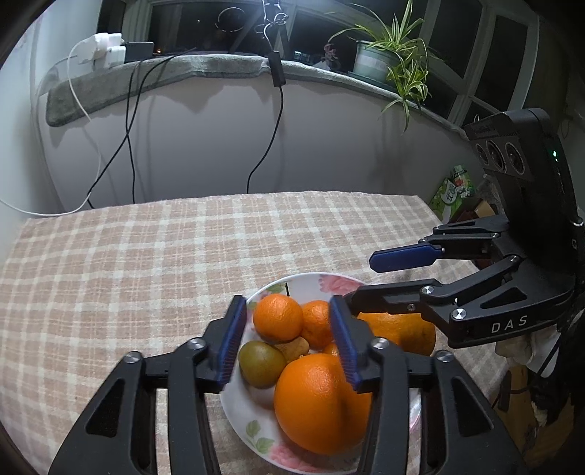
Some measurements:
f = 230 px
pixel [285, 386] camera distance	11.8 cm
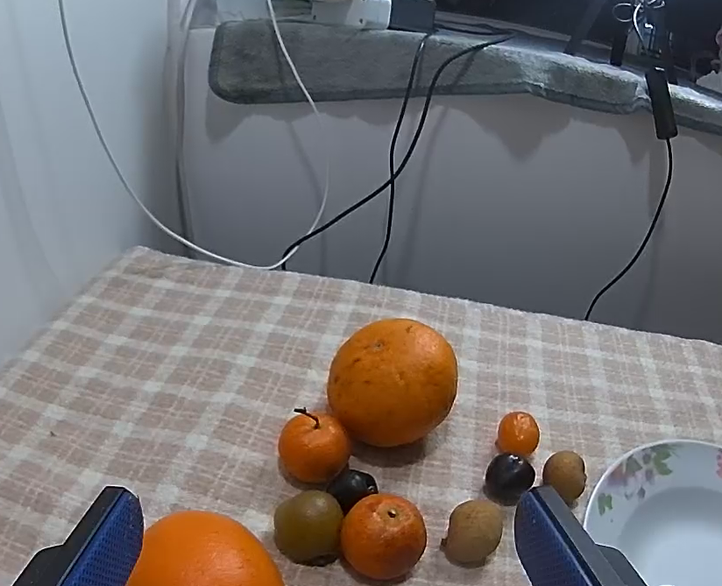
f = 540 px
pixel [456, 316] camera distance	41.4 cm
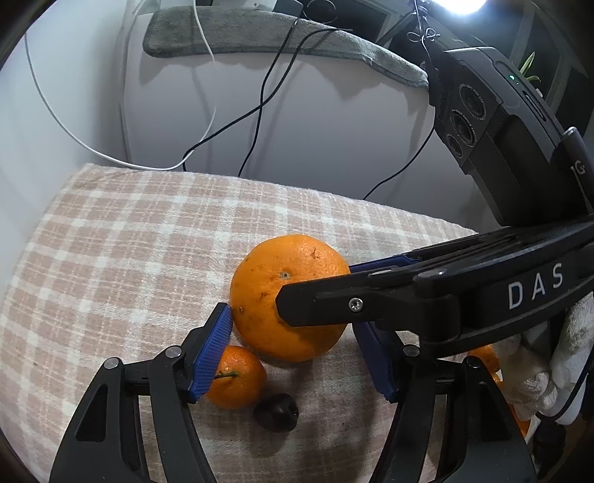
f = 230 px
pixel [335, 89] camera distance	28.2 cm
